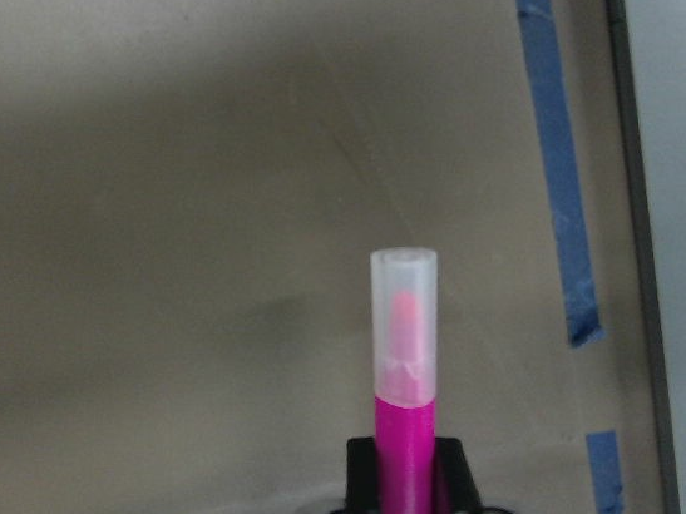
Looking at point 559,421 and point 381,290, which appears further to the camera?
point 559,421

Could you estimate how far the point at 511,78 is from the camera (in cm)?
16.9

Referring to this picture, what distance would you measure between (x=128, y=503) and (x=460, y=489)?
0.12m

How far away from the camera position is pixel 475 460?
191mm

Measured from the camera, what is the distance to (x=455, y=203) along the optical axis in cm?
17.6

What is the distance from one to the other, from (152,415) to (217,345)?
0.03 m

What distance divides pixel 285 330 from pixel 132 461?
6.7cm

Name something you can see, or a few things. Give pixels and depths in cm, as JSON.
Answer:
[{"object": "pen", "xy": [403, 376], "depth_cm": 14.0}]

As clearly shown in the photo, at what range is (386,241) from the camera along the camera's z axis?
0.582ft

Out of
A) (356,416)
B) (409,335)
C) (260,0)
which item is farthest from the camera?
(356,416)

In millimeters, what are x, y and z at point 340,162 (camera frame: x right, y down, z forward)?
(-1, -28, 173)

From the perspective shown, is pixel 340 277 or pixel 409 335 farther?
pixel 340 277

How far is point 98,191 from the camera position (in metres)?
0.17

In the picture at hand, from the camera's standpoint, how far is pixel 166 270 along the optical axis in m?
0.18

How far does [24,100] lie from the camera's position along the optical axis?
0.555ft

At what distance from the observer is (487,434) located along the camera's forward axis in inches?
7.45

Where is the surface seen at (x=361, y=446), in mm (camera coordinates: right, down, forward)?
(5, 48, 146)

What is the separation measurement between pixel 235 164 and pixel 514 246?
0.289ft
